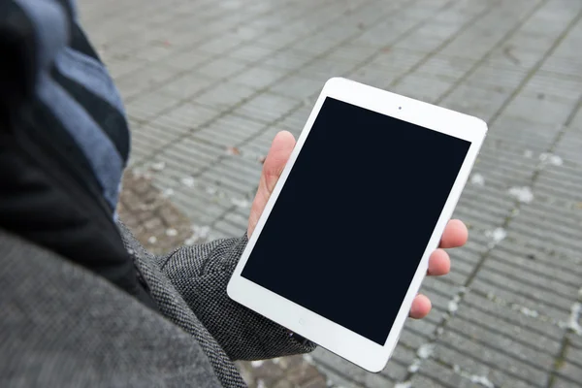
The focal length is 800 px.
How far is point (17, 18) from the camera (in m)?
0.363
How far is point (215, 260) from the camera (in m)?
0.601
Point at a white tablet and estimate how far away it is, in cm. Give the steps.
Position in the image: (356, 218)
Endpoints: (301, 335), (414, 102)
Size in pixels = √((414 − 301)² + (335 − 102)²) = 259 px
True size ≈ 19.3 cm
Depth = focal length × true size ÷ size in pixels = 800 × 19.3 ÷ 259 = 59.6 cm
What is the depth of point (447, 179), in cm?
58.6
